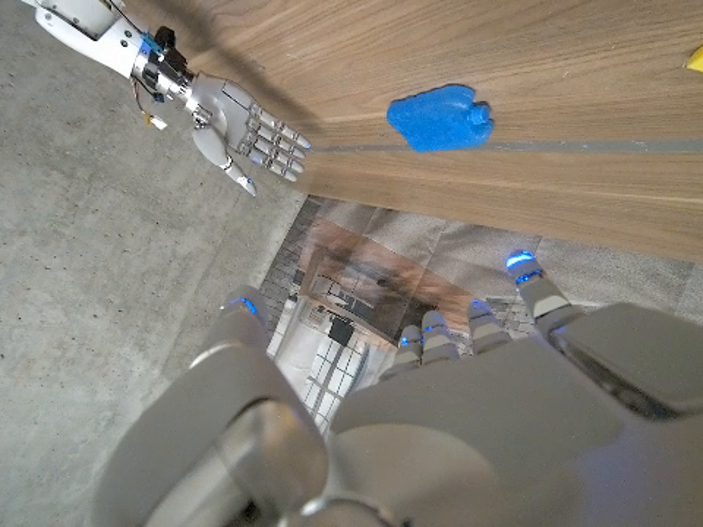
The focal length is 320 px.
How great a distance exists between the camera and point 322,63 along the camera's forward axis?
0.475 metres

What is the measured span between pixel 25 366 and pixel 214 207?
0.603m

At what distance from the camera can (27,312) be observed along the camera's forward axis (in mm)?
791

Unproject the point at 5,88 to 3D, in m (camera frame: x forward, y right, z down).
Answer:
(0.711, -0.736, -0.340)

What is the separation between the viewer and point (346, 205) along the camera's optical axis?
1037 millimetres

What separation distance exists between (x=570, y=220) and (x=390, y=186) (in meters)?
0.363

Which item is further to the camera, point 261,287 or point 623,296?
point 261,287

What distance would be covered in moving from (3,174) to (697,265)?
1345mm

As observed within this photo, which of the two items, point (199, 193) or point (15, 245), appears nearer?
point (15, 245)

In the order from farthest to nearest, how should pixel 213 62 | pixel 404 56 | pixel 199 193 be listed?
pixel 199 193, pixel 213 62, pixel 404 56

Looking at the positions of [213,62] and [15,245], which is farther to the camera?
[15,245]

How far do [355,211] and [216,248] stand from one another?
47.4cm

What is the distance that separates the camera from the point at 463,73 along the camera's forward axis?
0.374 metres

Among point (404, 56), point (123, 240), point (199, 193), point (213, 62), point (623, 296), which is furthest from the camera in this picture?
point (199, 193)

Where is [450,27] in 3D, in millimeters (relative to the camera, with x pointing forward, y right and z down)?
(331, 98, -214)

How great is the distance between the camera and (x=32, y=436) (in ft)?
2.755

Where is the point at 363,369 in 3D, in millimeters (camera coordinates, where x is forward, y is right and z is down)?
(815, 32, 250)

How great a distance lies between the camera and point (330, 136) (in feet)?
2.208

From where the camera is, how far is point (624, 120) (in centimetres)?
33.3

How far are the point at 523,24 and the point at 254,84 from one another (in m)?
0.479

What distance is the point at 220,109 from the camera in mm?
507

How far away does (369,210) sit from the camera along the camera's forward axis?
0.968 metres

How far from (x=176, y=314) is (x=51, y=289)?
30.3 centimetres
